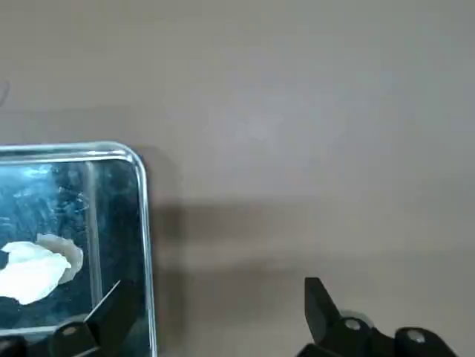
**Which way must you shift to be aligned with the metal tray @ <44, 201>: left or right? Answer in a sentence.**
Measured against the claw, the metal tray @ <44, 201> lies left.

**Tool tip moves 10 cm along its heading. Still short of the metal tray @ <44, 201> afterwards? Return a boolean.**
False

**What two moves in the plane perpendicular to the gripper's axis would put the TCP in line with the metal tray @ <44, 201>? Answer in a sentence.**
To line the gripper up with the metal tray @ <44, 201> in its own frame, it should move 14.6 cm left and 2.9 cm up.

